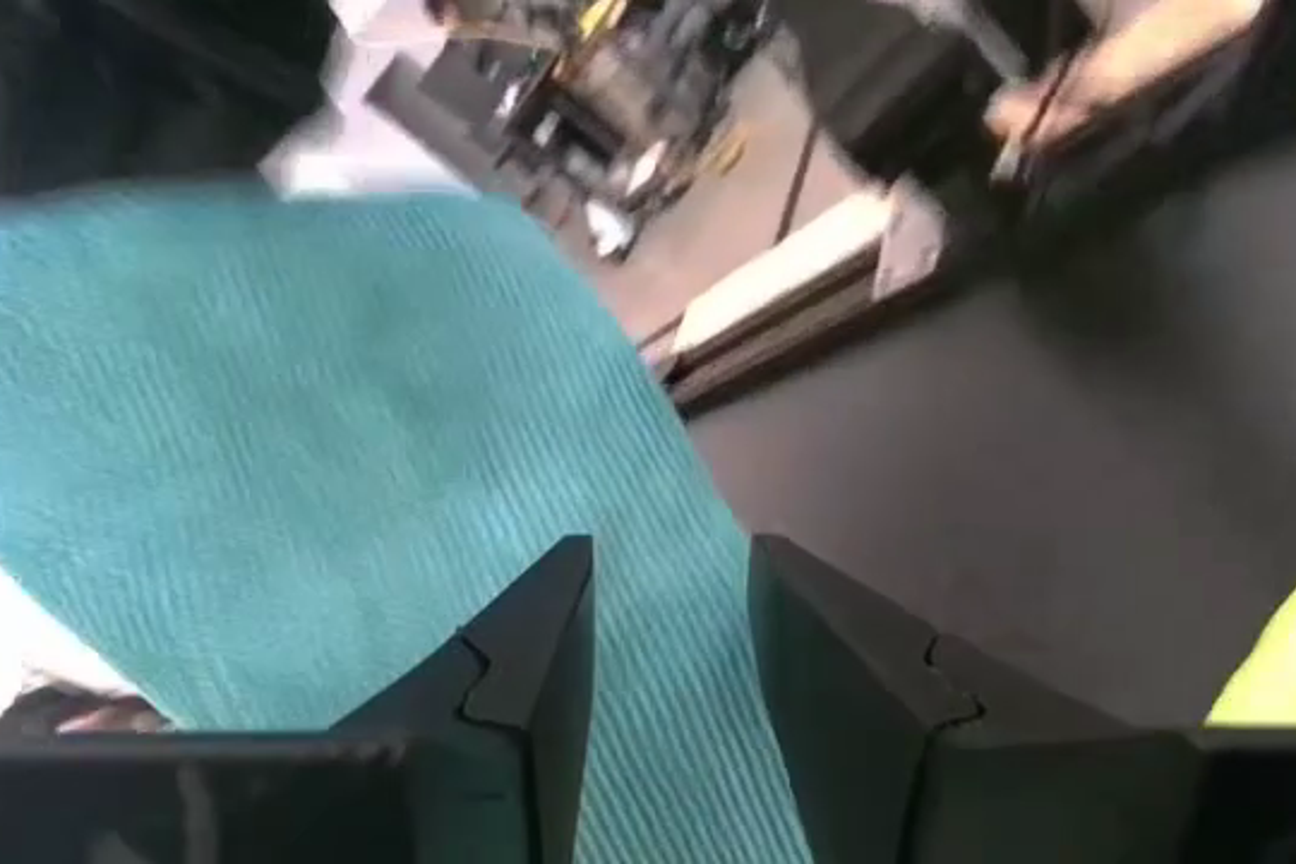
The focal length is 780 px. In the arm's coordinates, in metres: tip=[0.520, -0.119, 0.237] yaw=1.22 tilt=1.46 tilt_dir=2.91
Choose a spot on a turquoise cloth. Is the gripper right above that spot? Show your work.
Turquoise cloth: pixel (279, 411)
Spot straight below the gripper: (706, 597)
Offset right in the picture ≈ -0.029 m
Offset up in the picture ≈ 0.021 m
Picture right, in the arm's axes = (cos(yaw), sin(yaw)) = (cos(1.22), sin(1.22)) = (0.344, 0.939)
Picture up, in the arm's axes = (-sin(yaw), cos(yaw)) = (-0.939, 0.344)
Move = offset right × picture right + offset up × picture up = -0.029 × (0.344, 0.939) + 0.021 × (-0.939, 0.344) = (-0.030, -0.020) m
Target = tip + move = (0.520, -0.119) + (-0.030, -0.020) = (0.490, -0.139) m
Length of the move = √((-0.030)² + (-0.020)²) = 0.036 m
Lined up (within 0.02 m)? 0.036 ≥ 0.02, so no
